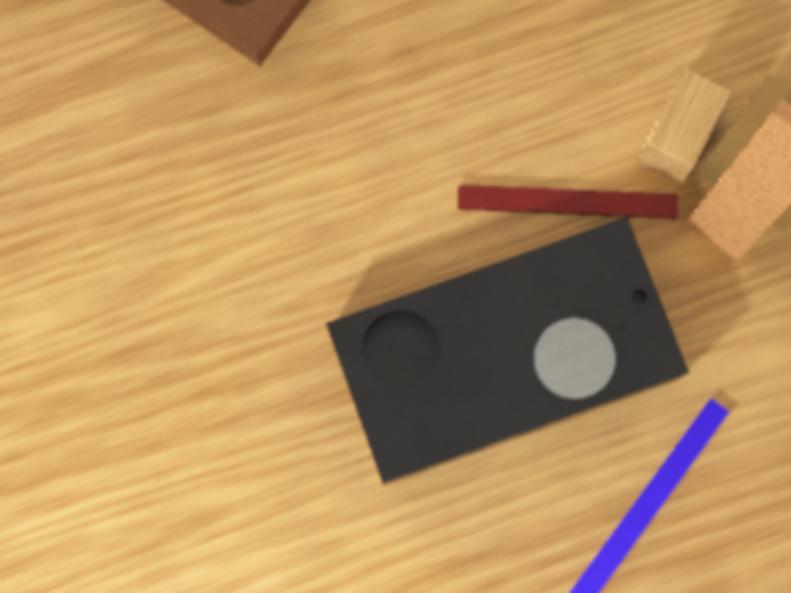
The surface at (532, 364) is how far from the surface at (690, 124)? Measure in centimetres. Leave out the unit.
18.4
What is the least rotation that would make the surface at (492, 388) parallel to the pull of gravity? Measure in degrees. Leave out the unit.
90
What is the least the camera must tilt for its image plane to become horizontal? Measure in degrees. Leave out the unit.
10
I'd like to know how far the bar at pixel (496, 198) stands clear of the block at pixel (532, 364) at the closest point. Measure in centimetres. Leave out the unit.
0.9
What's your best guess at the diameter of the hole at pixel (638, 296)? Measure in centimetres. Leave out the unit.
1.0
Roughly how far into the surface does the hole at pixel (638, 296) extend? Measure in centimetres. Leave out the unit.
1.1
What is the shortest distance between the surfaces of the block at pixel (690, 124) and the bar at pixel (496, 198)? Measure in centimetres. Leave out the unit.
0.8
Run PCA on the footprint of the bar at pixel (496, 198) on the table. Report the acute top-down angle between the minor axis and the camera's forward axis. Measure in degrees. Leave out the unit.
3
